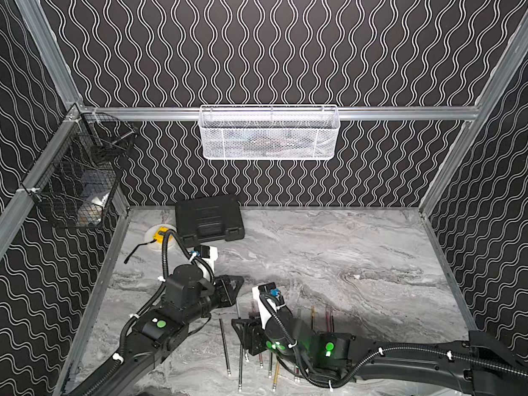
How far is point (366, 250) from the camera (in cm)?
111.0
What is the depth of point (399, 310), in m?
0.962
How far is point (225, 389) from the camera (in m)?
0.823
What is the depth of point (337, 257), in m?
1.093
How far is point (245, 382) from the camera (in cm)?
83.4
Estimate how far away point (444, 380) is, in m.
0.451
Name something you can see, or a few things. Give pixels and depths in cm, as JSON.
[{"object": "dark grey pencil", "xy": [224, 344], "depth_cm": 89.1}, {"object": "black plastic tool case", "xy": [216, 218], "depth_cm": 114.1}]
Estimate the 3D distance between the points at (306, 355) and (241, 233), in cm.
60.8
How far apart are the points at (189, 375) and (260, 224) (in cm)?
57.3
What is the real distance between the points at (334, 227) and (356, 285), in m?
0.250
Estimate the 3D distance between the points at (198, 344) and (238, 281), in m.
0.257
